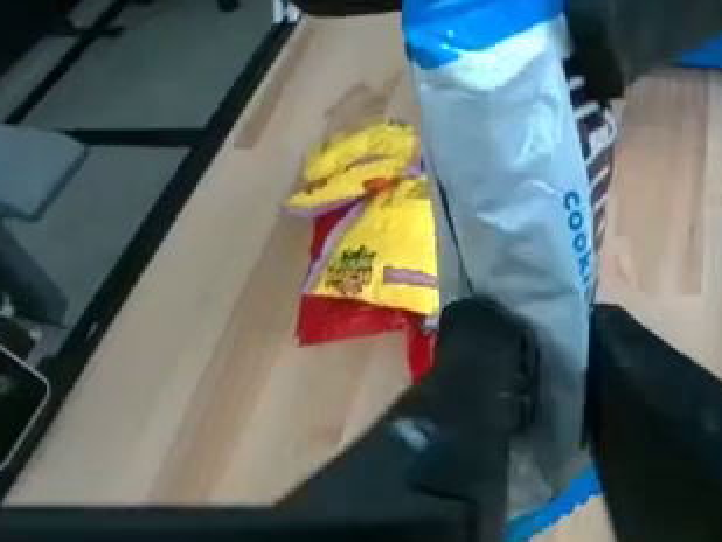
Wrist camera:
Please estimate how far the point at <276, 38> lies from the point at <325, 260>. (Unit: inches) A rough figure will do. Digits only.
10
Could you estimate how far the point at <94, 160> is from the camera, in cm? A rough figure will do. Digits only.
207
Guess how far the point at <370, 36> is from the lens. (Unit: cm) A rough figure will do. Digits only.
49
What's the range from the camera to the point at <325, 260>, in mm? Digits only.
344
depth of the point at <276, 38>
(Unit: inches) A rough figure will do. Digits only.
21
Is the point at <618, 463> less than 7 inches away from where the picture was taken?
yes
